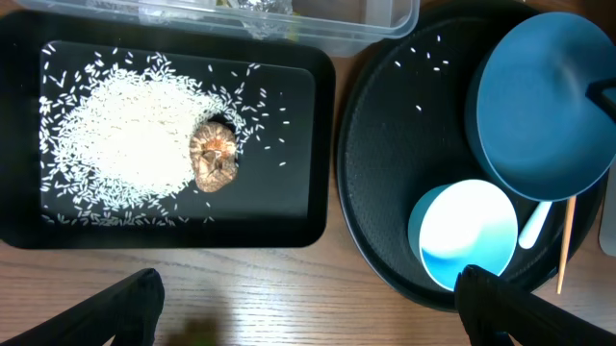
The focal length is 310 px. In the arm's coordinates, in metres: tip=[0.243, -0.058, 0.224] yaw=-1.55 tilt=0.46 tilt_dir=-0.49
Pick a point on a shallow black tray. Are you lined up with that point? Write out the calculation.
Shallow black tray: at (268, 210)
Where the gripper would land: (256, 192)
Gap right in the picture ~ 0.012 m
Gap up in the picture ~ -0.019 m
Picture right, in the arm's axes = (cos(yaw), sin(yaw)) = (cos(-1.55), sin(-1.55)) = (0.021, -1.000)
Picture up, in the arm's axes = (-sin(yaw), cos(yaw)) = (1.000, 0.021)
Move = gap right * picture right + gap up * picture up = 0.012 * (0.021, -1.000) + (-0.019) * (1.000, 0.021) = (-0.019, -0.012) m
Target = tip + move = (0.243, -0.058) + (-0.019, -0.012) = (0.224, -0.070) m
Distance to move = sqrt((-0.019)**2 + (-0.012)**2) = 0.022 m
Lined up (within 0.02 m)? 0.022 >= 0.02, so no
